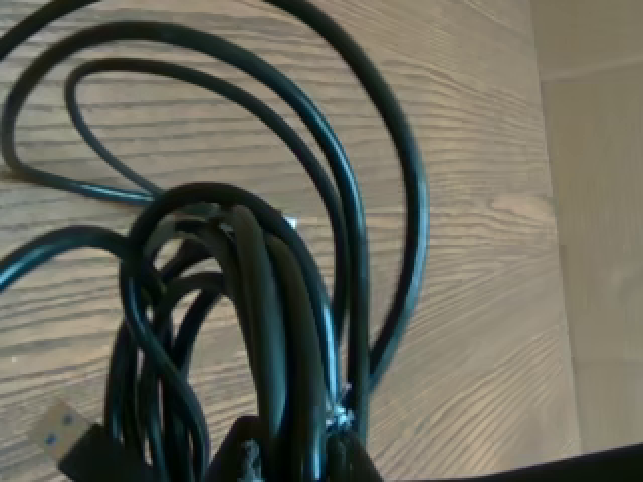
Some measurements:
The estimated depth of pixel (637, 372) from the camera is 34 in.
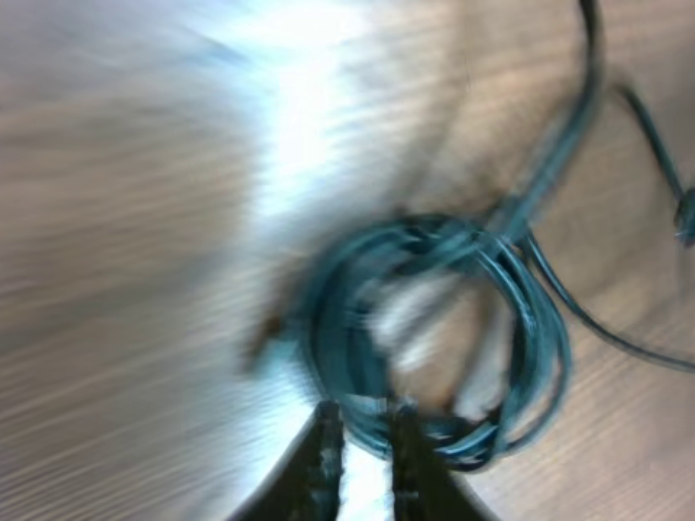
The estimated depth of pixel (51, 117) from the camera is 6 in.
